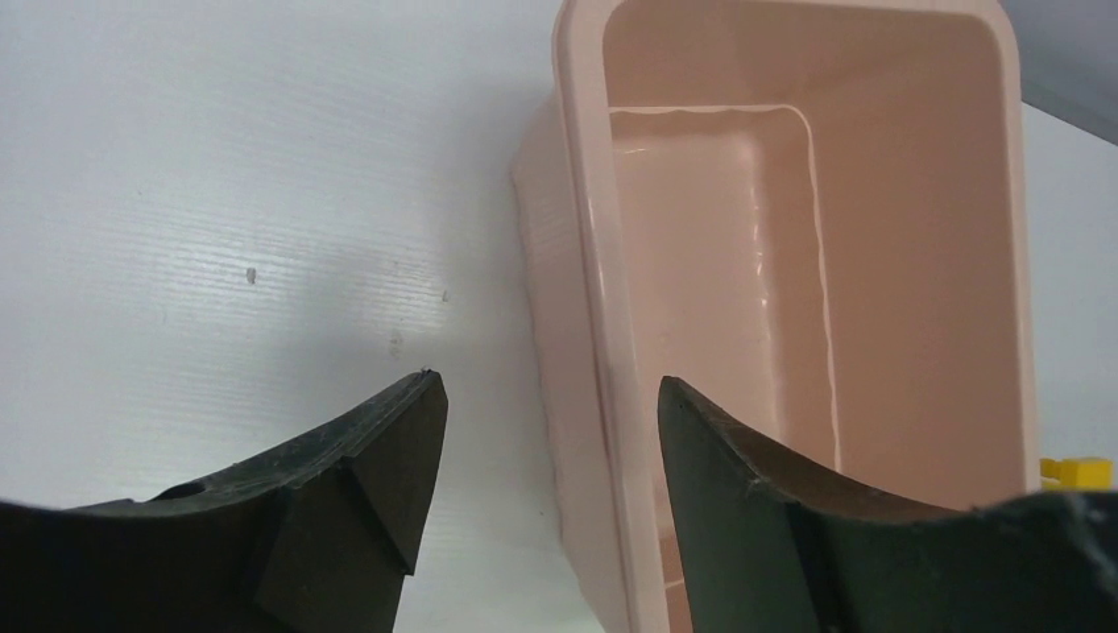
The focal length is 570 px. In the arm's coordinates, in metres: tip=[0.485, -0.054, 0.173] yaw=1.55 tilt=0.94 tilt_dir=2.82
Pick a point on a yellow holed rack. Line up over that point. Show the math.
Yellow holed rack: pixel (1084, 474)
Spot straight below the gripper: (445, 350)
Gap right in the image: about 0.400 m
Gap up in the image: about -0.086 m
Image right, in the arm's axes = (cos(yaw), sin(yaw)) = (cos(1.55), sin(1.55)) = (0.021, 1.000)
Image up, in the arm's axes = (-sin(yaw), cos(yaw)) = (-1.000, 0.021)
Move = gap right * image right + gap up * image up = 0.400 * (0.021, 1.000) + (-0.086) * (-1.000, 0.021) = (0.094, 0.398) m
New position = tip + move = (0.485, -0.054) + (0.094, 0.398) = (0.579, 0.344) m
Distance to move = sqrt(0.094^2 + 0.398^2) = 0.409 m
Lined up before the move (within 0.02 m)? 0.409 >= 0.02, so no
